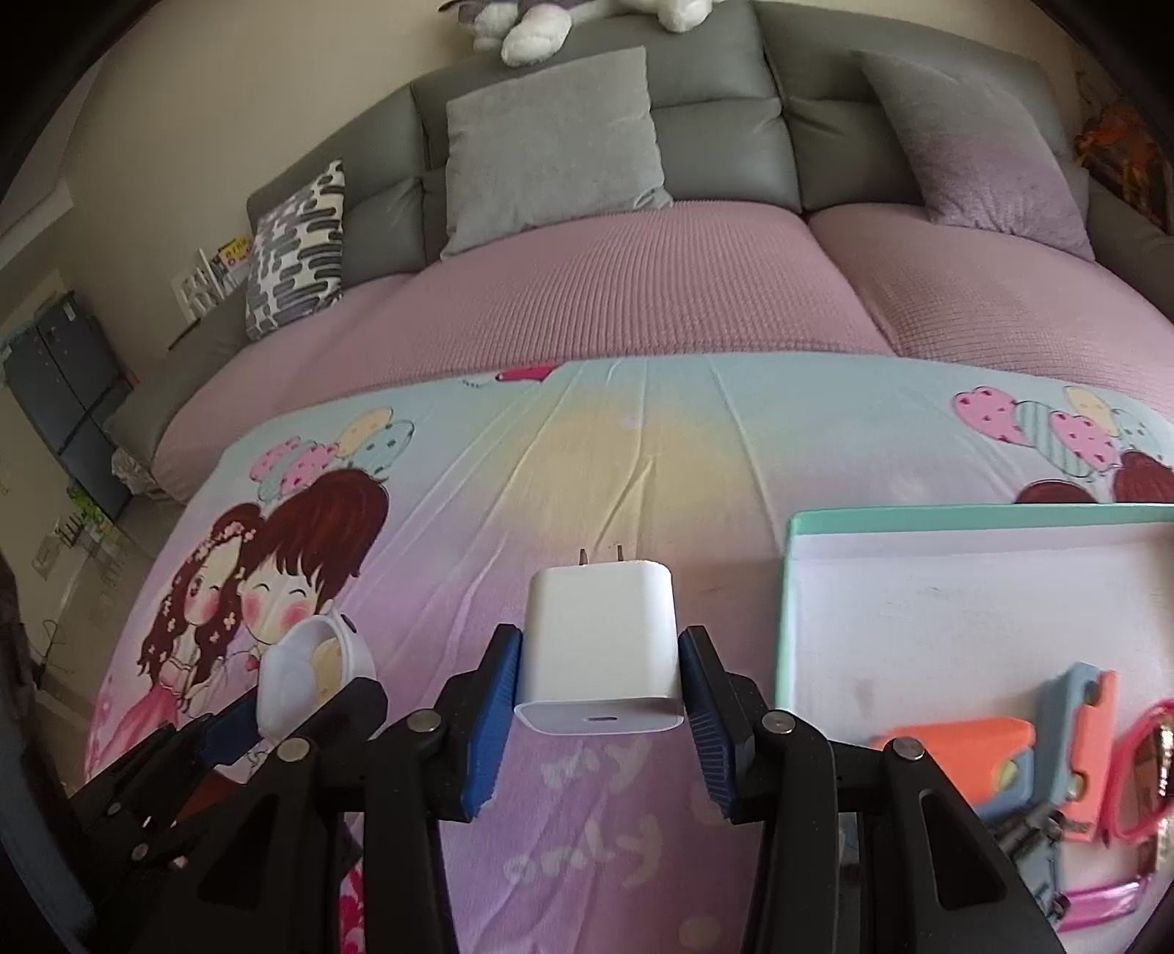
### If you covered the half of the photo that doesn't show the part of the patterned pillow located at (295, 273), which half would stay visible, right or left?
Left.

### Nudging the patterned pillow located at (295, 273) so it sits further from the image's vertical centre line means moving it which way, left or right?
Left.

